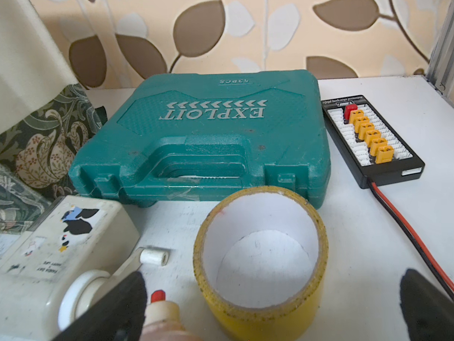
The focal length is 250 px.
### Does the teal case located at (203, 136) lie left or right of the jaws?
Left.

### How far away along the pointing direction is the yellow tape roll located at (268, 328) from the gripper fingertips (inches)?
0.8 inches.

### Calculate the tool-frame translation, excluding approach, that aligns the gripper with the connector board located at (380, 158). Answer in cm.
Right 12.2 centimeters, down 4.2 centimeters.

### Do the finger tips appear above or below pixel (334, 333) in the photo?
Above.

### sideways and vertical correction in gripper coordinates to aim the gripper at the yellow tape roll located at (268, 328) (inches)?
Right 0.1 inches, down 2.3 inches.

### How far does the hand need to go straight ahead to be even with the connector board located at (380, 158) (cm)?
17.1 centimeters.

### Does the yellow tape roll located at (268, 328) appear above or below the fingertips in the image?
Below.

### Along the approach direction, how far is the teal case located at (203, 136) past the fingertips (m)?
0.163 meters.

